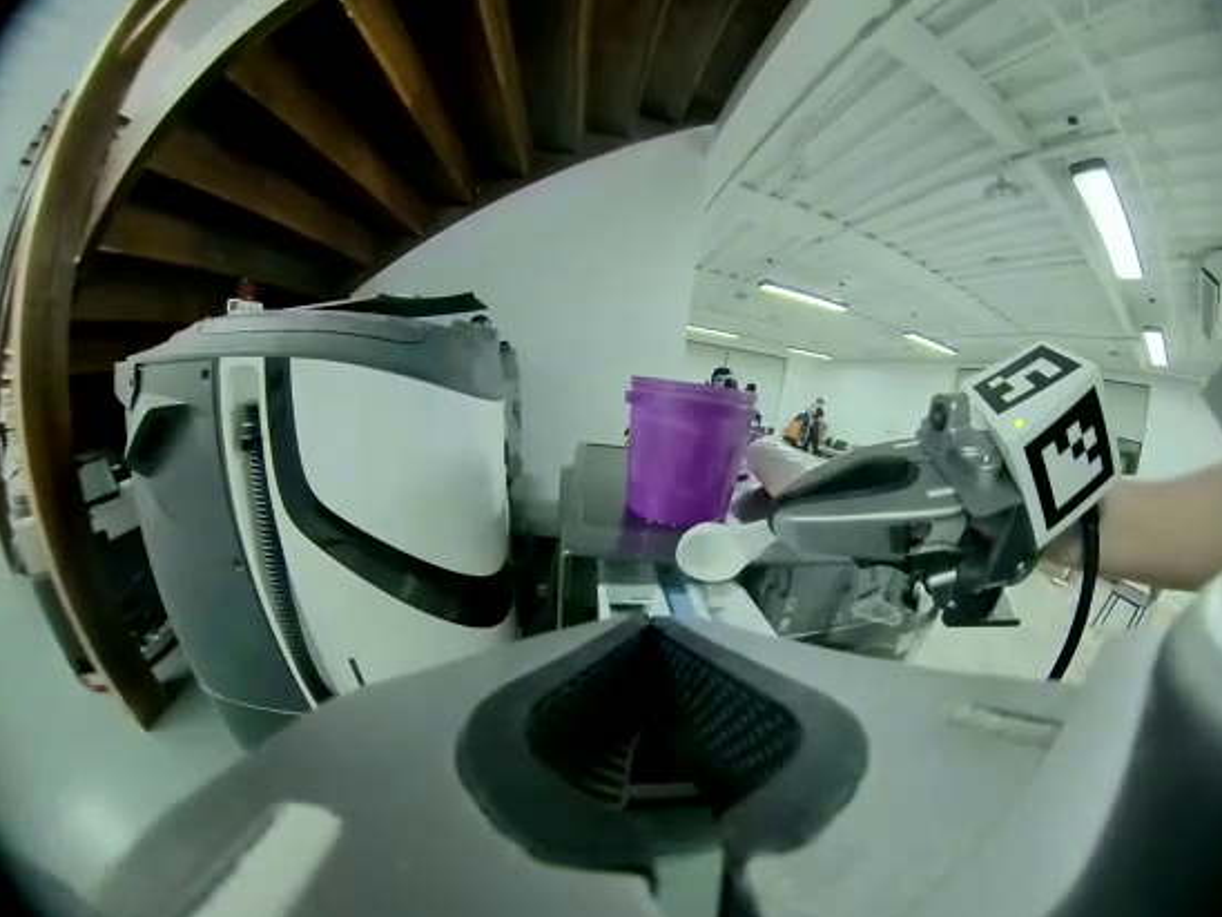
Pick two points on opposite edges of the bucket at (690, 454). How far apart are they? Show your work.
Real size ~ 13.1 cm
Opposite edges: (630, 450), (741, 461)
Size in pixels = sqrt((741 - 630)**2 + (461 - 450)**2) = 112 px
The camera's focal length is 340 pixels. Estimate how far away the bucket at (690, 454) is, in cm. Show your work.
Distance from the camera = focal length * real size / size in pixels = 340 * 13.1 / 112 = 39.8 cm
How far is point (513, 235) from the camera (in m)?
1.343
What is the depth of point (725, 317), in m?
4.335
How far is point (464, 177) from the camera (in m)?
1.069
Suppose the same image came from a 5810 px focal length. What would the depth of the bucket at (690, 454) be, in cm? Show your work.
Distance from the camera = focal length * real size / size in pixels = 5810 * 13.1 / 112 = 679.6 cm
